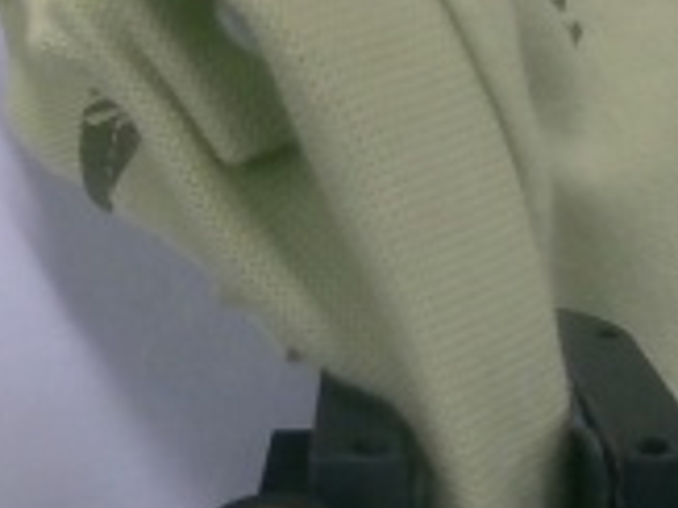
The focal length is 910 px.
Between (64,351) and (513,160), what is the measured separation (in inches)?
2.79

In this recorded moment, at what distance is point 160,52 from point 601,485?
0.155ft

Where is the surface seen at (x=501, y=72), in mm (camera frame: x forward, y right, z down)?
(77, 14, -15)

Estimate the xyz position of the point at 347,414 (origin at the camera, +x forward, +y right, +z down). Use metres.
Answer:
(0.074, 0.001, 0.013)

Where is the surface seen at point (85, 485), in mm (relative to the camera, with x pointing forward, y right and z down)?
(114, -32, 29)

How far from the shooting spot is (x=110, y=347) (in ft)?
0.401

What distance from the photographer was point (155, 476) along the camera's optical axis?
0.115m

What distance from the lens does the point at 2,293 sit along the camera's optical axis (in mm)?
125

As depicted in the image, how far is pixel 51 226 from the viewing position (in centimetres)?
13.0

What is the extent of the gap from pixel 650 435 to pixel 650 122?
32 millimetres

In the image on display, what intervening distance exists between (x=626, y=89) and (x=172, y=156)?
0.045 m

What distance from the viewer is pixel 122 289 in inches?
4.96

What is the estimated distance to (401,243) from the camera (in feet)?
0.229

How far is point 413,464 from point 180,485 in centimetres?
5.1

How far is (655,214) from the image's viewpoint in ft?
0.274

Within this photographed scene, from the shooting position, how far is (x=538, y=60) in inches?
3.31

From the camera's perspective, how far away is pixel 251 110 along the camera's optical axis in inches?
2.74
